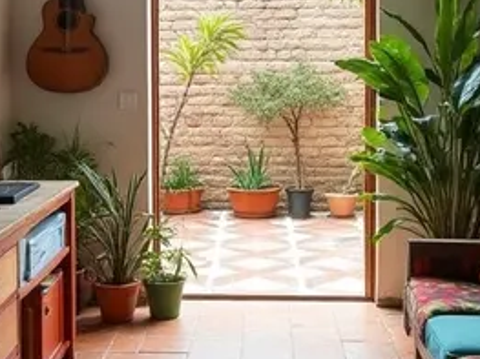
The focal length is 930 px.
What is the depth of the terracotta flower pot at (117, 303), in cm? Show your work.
Edges: (93, 287), (140, 287)
Actual span ≈ 25.5 cm
Span in pixels = 140 − 93 = 47 px
Distance = focal length × actual span ÷ span in pixels = 930 × 25.5 ÷ 47 = 504.6 cm
